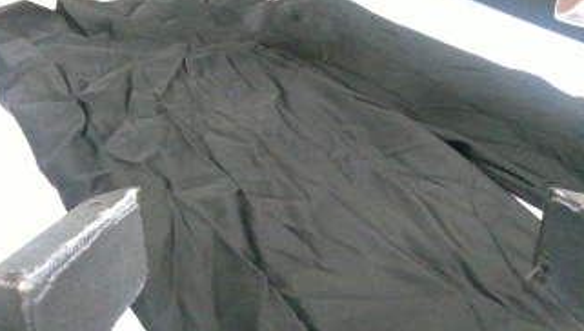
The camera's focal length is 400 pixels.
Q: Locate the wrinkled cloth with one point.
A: (x=312, y=139)
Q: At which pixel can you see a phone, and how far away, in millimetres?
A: I don't see a phone.
